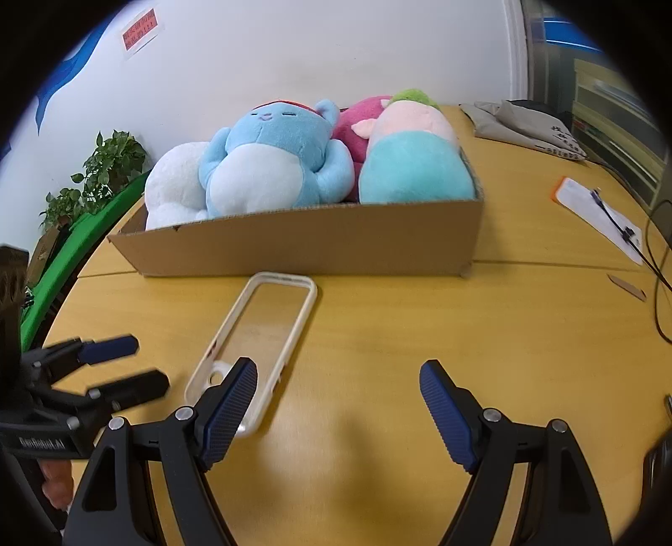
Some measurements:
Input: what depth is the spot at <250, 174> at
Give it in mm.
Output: 216
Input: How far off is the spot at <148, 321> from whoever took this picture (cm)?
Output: 25.5
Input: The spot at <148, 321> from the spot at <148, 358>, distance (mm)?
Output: 55
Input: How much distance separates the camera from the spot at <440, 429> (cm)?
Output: 8.5
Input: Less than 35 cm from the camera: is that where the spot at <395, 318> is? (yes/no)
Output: Yes
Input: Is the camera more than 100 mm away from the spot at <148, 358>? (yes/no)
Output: Yes
